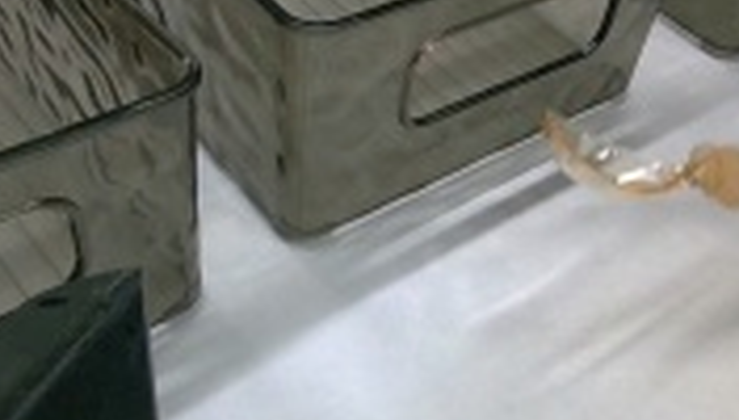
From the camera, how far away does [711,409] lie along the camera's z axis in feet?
0.787

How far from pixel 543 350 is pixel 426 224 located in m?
0.055

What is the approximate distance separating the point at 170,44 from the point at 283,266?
79mm

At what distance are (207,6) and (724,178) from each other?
14.4cm

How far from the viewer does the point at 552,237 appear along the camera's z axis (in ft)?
0.916

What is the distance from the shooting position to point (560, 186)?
29.5 centimetres

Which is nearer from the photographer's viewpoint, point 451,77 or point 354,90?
point 354,90

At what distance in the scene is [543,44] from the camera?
344mm

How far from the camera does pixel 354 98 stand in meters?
0.238

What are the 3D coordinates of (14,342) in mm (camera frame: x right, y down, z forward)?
(-31, 12, 82)

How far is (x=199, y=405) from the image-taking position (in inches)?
9.02

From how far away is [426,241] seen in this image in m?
0.274

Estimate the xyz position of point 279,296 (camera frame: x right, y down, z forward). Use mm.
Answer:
(-25, 24, 255)

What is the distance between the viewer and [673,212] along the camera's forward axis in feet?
0.957

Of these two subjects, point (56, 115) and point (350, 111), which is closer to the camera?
point (350, 111)

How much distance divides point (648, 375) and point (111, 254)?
0.474 feet
